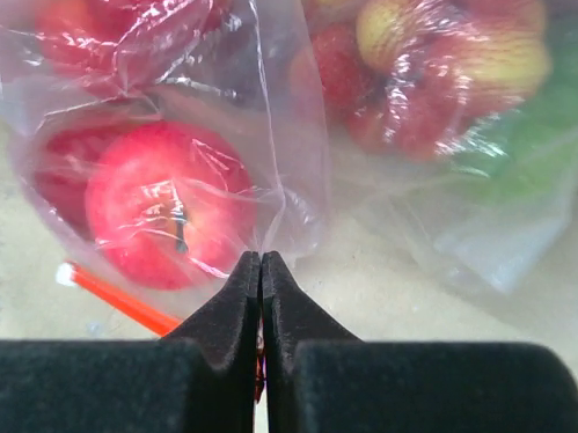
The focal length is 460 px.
How far does the point at (399,10) lie from the point of view of this shot? (Unit: m) Format: JSON
Answer:
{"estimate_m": 0.165}
Depth comparison between the point at (514,193) and the point at (249,324): which is farther? Format: JSON
Answer:
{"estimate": "point at (514,193)"}
Estimate the camera's range to the point at (232,340). (Unit: m) Format: JSON
Answer:
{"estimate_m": 0.078}
Compare the point at (33,0) with the point at (544,224): which one is closer to the camera? Format: JSON
Answer:
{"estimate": "point at (544,224)"}
Estimate how far from the lens the point at (175,332) is. (Unit: m) Format: JSON
Answer:
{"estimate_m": 0.082}
How far are the point at (544,224) and the point at (175,332) from each other? (Unit: m) Format: JSON
Answer:
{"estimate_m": 0.149}
